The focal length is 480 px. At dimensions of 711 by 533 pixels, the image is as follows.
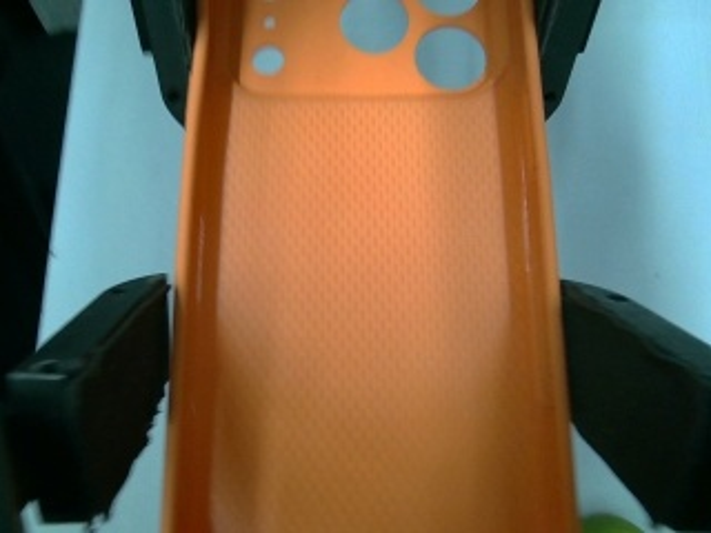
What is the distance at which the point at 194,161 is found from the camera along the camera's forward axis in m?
0.09

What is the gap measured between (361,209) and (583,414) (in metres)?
0.05

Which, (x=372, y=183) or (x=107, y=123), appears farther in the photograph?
(x=107, y=123)

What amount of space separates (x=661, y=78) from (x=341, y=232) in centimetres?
20.8

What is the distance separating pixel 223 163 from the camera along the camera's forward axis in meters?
0.10

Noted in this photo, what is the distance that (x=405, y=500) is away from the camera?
0.09 metres

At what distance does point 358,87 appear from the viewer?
0.342 feet

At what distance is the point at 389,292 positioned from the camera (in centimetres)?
9.5

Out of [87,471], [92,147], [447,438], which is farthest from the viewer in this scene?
[92,147]

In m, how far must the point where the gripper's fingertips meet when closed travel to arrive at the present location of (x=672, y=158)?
0.18

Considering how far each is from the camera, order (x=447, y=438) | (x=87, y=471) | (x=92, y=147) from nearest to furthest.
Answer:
(x=87, y=471), (x=447, y=438), (x=92, y=147)

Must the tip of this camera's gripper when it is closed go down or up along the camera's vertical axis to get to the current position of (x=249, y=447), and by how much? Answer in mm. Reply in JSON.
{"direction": "down", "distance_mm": 27}

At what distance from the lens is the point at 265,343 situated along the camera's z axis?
92 millimetres

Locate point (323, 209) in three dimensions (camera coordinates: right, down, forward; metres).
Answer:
(-0.007, -0.012, 0.099)

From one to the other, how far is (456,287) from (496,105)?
4.0 cm

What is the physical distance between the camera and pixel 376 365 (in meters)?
0.09

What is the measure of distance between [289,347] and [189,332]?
0.062 feet

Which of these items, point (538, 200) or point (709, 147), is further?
point (709, 147)

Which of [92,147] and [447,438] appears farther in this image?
[92,147]

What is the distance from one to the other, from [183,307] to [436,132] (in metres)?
0.06

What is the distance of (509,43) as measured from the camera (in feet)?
0.34

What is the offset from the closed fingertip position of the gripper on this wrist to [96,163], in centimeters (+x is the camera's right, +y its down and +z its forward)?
(-11.7, -5.4, 9.9)

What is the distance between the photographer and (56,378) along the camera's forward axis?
2.11 inches

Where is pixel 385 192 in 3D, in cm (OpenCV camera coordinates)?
(0.6, -1.5, 10.0)

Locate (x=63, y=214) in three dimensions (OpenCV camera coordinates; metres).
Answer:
(-0.132, -0.024, 0.206)

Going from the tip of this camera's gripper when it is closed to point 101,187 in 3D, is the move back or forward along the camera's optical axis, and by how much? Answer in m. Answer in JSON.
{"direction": "forward", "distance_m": 0.096}

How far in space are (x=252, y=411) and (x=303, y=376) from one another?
1.1 cm
